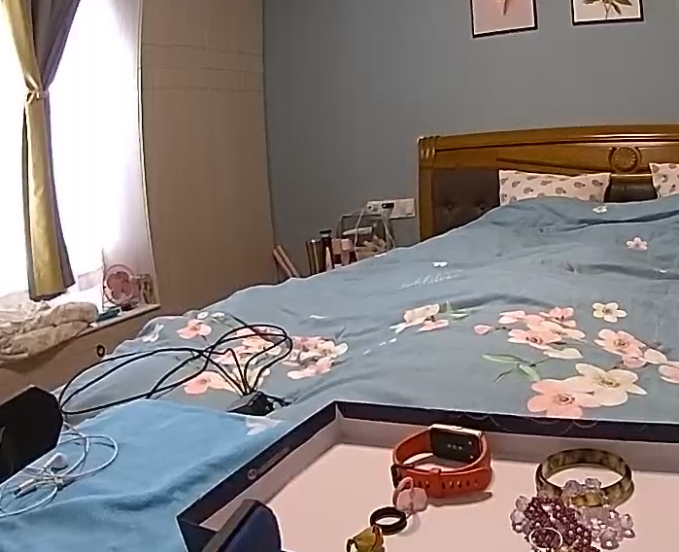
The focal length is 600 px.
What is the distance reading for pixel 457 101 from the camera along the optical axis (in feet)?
8.309

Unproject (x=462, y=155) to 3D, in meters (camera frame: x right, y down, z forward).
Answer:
(0.507, -0.519, 2.476)

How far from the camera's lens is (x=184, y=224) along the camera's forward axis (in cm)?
273.9

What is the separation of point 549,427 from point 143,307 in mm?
2438

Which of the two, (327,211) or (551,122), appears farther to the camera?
(327,211)

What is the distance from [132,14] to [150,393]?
2.187 metres

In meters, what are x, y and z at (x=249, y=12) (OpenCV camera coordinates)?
(-0.561, -1.397, 2.984)

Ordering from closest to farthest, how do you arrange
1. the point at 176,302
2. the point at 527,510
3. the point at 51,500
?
the point at 527,510 < the point at 51,500 < the point at 176,302

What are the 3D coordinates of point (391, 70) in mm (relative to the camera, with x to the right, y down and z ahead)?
(203, -962, 2693)

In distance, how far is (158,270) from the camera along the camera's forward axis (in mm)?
2625

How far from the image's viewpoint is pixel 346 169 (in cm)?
292.4

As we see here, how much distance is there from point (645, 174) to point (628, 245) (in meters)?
0.491

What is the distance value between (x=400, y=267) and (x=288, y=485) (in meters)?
1.225

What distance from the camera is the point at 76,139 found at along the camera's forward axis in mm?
2574

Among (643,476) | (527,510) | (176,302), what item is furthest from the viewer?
(176,302)

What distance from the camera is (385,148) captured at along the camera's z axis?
9.118ft

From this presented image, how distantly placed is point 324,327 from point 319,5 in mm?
2231

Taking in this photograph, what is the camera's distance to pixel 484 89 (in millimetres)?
2453

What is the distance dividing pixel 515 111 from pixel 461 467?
7.511ft

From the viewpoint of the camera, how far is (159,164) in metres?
2.619

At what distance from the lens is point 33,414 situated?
0.150 m

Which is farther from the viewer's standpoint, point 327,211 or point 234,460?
point 327,211

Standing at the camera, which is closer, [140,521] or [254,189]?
[140,521]
